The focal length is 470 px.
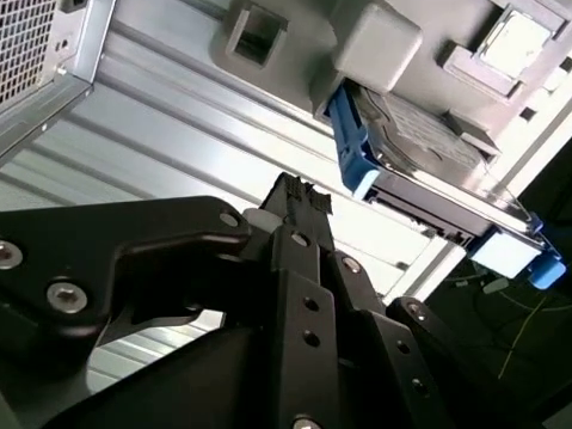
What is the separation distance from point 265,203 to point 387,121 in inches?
5.31

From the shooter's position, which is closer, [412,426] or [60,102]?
[412,426]

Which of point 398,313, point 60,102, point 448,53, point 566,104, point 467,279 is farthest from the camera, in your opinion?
point 467,279

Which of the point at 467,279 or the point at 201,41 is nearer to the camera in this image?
the point at 201,41

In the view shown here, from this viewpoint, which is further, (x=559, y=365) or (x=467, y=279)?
(x=559, y=365)

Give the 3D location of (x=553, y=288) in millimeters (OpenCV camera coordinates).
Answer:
(818, 228, 1462)

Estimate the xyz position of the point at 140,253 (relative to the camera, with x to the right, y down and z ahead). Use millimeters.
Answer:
(-28, 8, 89)

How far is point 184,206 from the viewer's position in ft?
0.355

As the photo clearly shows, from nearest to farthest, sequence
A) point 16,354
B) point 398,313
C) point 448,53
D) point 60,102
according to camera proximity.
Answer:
1. point 16,354
2. point 398,313
3. point 60,102
4. point 448,53

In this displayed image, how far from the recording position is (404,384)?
82mm

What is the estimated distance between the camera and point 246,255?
11.3 centimetres

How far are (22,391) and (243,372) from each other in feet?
0.111

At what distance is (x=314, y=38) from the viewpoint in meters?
0.328

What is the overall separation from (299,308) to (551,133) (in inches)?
13.79

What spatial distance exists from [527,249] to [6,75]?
272mm

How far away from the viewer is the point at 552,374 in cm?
165.0

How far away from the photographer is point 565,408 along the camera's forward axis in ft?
5.520

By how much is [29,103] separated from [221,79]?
5.22 inches

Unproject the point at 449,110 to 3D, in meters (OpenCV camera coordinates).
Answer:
(0.118, -0.075, 0.349)

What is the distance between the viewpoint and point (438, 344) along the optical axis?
0.109m

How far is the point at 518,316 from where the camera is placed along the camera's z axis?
1524mm

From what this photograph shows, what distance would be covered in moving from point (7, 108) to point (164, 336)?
0.951 feet

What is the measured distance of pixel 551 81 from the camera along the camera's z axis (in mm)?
347
